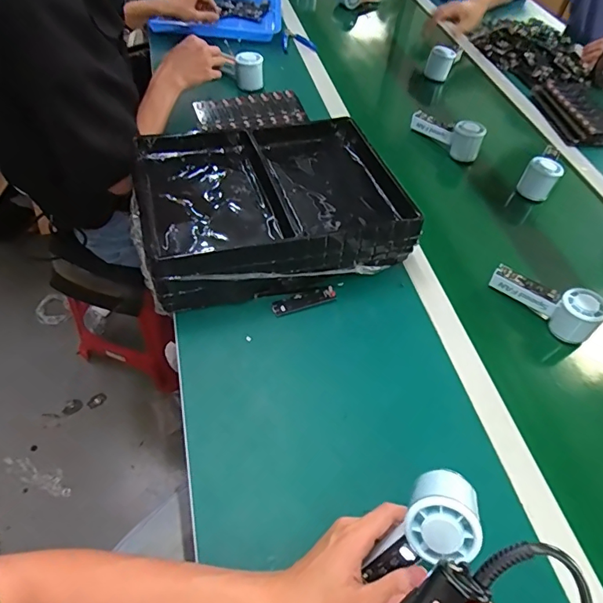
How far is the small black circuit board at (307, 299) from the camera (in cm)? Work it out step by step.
Edges: (272, 310), (335, 290)
Real size ~ 9.3 cm
Size in the image = sqrt((335 - 272)**2 + (310 - 290)**2) = 66 px
Focal length ~ 450 px
Depth = focal length * real size / size in the image = 450 * 9.3 / 66 = 63.4 cm
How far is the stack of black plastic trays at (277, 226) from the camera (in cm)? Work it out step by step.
Edges: (133, 237), (410, 197)
Real size ~ 43.5 cm
Size in the image = sqrt((410 - 133)**2 + (237 - 197)**2) = 280 px
Depth = focal length * real size / size in the image = 450 * 43.5 / 280 = 69.9 cm
